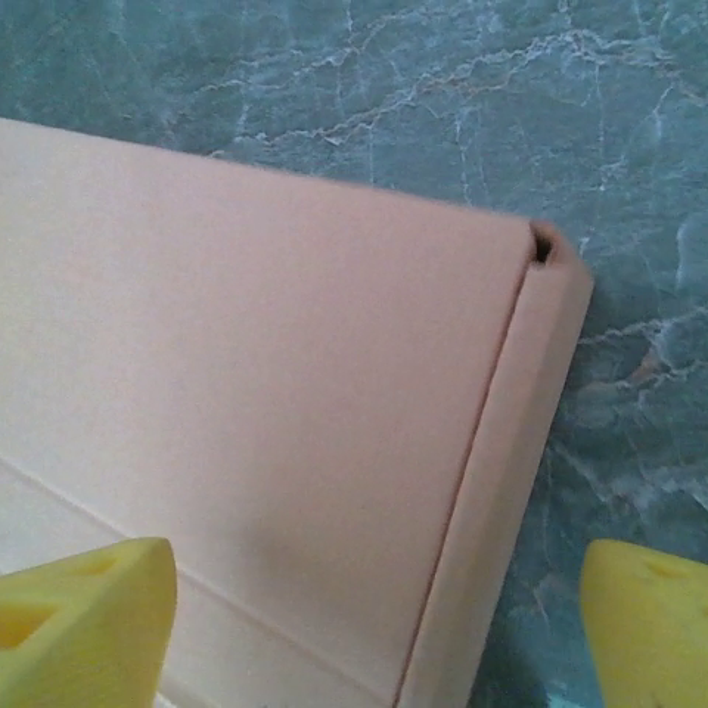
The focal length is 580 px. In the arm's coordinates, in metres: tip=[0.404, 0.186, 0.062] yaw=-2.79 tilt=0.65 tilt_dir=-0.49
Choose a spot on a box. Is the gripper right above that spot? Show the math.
Box: pixel (285, 375)
Going straight down, the gripper lands at: (384, 562)
Gap right in the picture ≈ -0.020 m
Gap up in the picture ≈ 0.031 m
Picture right, in the arm's axes = (cos(yaw), sin(yaw)) = (cos(-2.79), sin(-2.79)) = (-0.939, -0.344)
Picture up, in the arm's axes = (-sin(yaw), cos(yaw)) = (0.344, -0.939)
Move = gap right × picture right + gap up × picture up = -0.020 × (-0.939, -0.344) + 0.031 × (0.344, -0.939) = (0.029, -0.022) m
Target = tip + move = (0.404, 0.186) + (0.029, -0.022) = (0.433, 0.164) m
Length of the move = √(0.029² + (-0.022)²) = 0.036 m
Lined up (within 0.02 m)? 0.036 ≥ 0.02, so no
